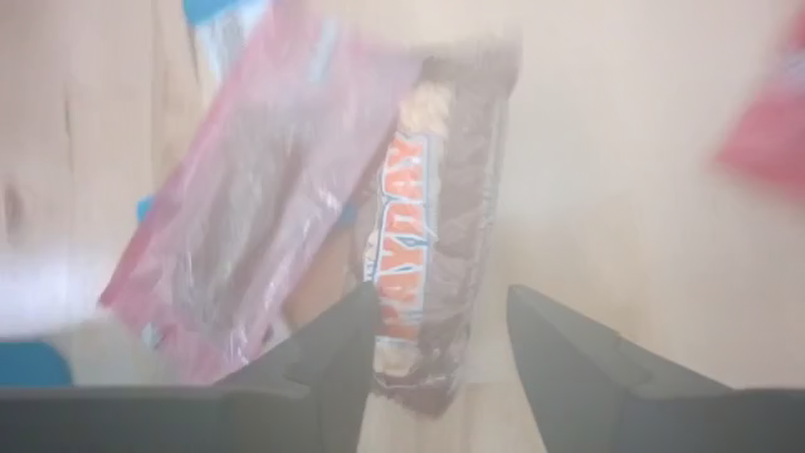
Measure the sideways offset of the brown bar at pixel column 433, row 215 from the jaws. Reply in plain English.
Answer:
0.003 metres left.
